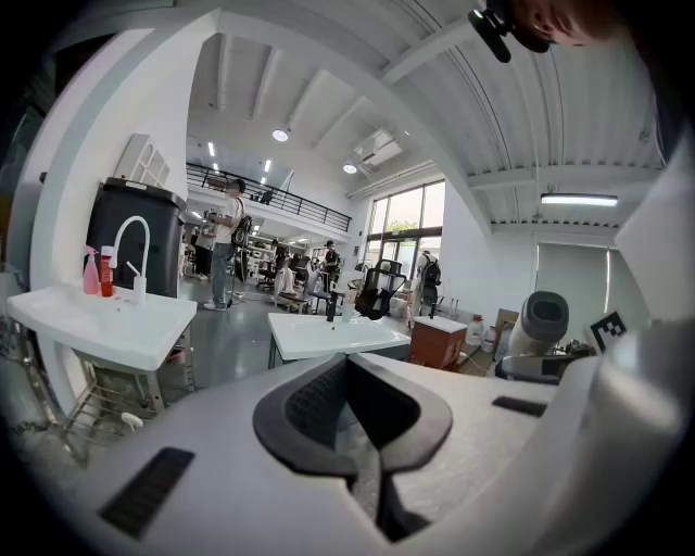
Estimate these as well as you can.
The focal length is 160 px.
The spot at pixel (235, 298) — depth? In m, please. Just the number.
2.53
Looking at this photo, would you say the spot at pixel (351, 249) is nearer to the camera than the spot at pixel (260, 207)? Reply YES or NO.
NO.
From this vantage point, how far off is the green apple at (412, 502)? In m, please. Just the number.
Not visible.
